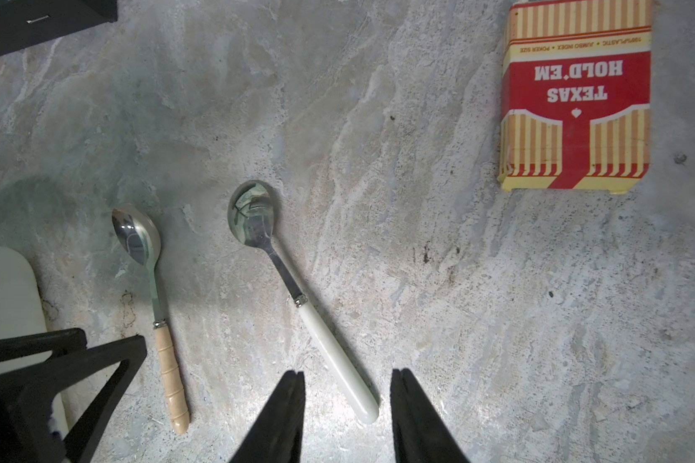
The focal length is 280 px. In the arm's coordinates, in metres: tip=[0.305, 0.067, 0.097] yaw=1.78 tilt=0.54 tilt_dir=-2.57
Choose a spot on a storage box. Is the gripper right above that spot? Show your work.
Storage box: at (575, 68)
Where the gripper would land: (371, 312)
Offset right in the picture ≈ 0.108 m
Offset up in the picture ≈ 0.130 m
Picture right, in the arm's axes = (cos(yaw), sin(yaw)) = (cos(1.78), sin(1.78)) = (-0.208, 0.978)
Picture up, in the arm's axes = (-sin(yaw), cos(yaw)) = (-0.978, -0.208)
Move = offset right · picture right + offset up · picture up = 0.108 · (-0.208, 0.978) + 0.130 · (-0.978, -0.208) = (-0.150, 0.079) m
Goal = tip + move = (0.305, 0.067) + (-0.150, 0.079) = (0.155, 0.146) m
Length of the move = √((-0.150)² + 0.079²) = 0.170 m
Lined up (within 0.02 m)? 0.170 ≥ 0.02, so no
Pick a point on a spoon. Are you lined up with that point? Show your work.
Spoon: at (249, 216)
Where the gripper would land: (371, 312)
Offset right in the picture ≈ -0.088 m
Offset up in the picture ≈ 0.059 m
Picture right, in the arm's axes = (cos(yaw), sin(yaw)) = (cos(1.78), sin(1.78)) = (-0.208, 0.978)
Picture up, in the arm's axes = (-sin(yaw), cos(yaw)) = (-0.978, -0.208)
Move = offset right · picture right + offset up · picture up = -0.088 · (-0.208, 0.978) + 0.059 · (-0.978, -0.208) = (-0.039, -0.098) m
Goal = tip + move = (0.305, 0.067) + (-0.039, -0.098) = (0.266, -0.031) m
Length of the move = √((-0.039)² + (-0.098)²) = 0.105 m
Lined up (within 0.02 m)? 0.105 ≥ 0.02, so no
